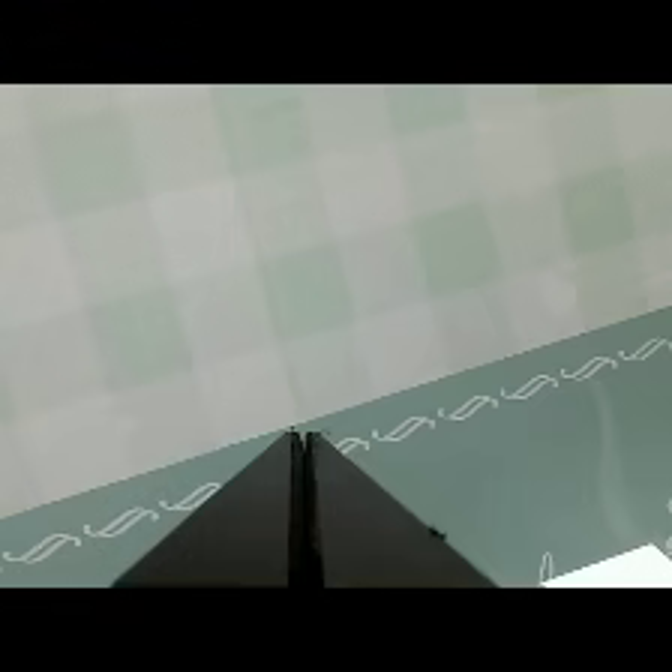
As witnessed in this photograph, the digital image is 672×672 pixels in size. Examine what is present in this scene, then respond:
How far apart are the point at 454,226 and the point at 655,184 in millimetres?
114

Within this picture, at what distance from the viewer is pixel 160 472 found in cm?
32.4

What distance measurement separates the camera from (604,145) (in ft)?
1.192

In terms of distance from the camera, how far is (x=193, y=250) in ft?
1.050

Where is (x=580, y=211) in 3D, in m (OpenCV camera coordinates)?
(0.135, -0.069, 0.363)

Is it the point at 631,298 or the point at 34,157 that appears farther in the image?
the point at 631,298

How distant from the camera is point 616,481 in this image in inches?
14.99

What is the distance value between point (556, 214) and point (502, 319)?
0.195 ft

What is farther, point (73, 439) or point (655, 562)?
point (655, 562)

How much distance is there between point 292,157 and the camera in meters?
0.327

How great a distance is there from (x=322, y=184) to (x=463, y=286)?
0.279 ft

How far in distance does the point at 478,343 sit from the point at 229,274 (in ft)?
0.417

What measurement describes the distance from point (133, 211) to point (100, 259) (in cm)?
2.5

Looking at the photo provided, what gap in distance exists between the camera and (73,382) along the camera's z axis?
313mm

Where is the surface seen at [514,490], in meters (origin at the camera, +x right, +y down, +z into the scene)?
(0.103, 0.073, 0.367)

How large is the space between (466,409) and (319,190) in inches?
5.08

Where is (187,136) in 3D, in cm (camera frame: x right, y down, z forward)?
(-5.5, -9.3, 31.5)

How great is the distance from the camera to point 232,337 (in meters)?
0.327

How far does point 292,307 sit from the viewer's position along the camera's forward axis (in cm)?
33.3

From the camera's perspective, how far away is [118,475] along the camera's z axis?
32.0 cm
